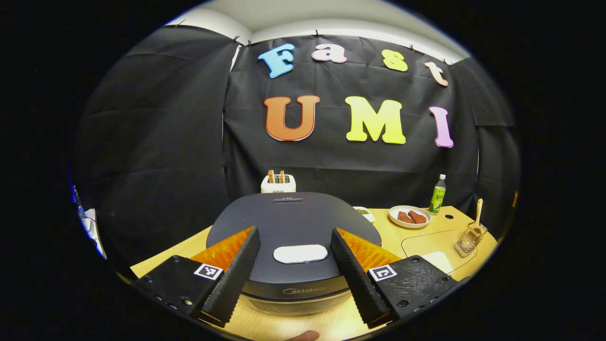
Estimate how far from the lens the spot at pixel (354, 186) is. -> Approximately 73.3 cm.
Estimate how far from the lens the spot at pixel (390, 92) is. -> Approximately 64.4 cm.
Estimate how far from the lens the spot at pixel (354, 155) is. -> Approximately 72.8 cm.
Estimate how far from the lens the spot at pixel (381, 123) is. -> Approximately 68.0 cm.
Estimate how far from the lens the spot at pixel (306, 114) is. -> Approximately 75.8 cm.
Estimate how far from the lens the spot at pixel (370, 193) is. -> Approximately 71.7 cm.
